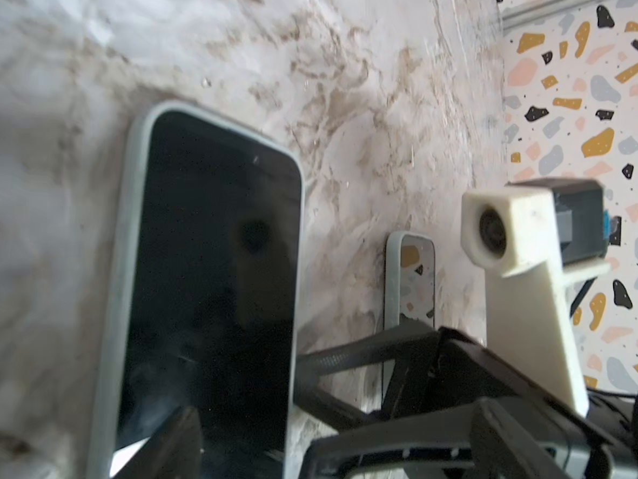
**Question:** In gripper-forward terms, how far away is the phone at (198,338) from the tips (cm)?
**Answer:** 2.8 cm

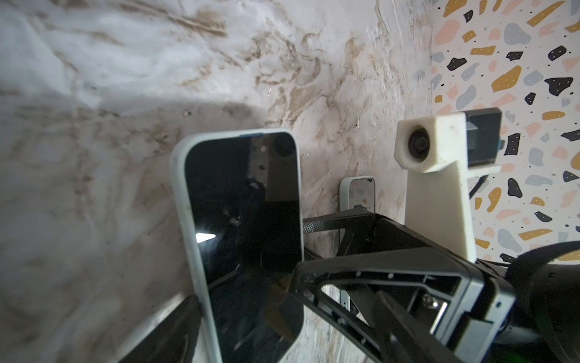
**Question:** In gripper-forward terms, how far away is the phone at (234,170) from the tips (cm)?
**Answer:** 2.6 cm

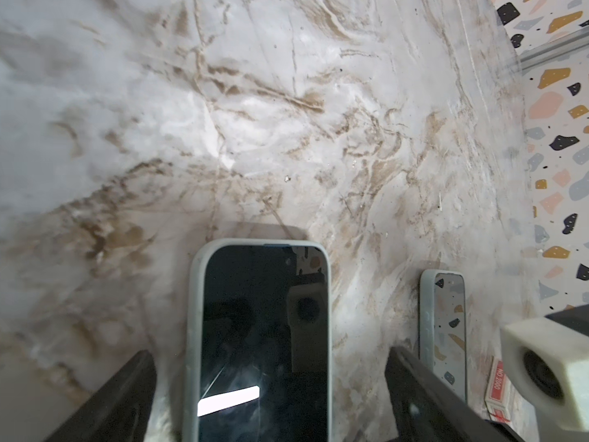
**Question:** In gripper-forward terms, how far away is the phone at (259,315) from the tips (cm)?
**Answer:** 2.4 cm

